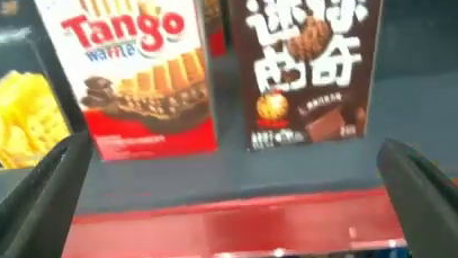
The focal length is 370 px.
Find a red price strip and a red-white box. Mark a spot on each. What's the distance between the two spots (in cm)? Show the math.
Red price strip: pixel (216, 227), depth ≈ 26.2 cm
Red-white box: pixel (140, 58), depth ≈ 25.4 cm
Difference in the image plane ≈ 12.8 cm
Depth difference = 26.2 - 25.4 = 0.8 cm
Straight-line distance = sqrt(difference in the image plane^2 + depth difference^2) = sqrt(12.8^2 + 0.8^2) = 12.8 cm
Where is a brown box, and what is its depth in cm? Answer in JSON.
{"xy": [307, 53], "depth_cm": 24.4}
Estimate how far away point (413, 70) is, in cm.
36.4
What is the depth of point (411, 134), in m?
0.287
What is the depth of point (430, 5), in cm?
46.3
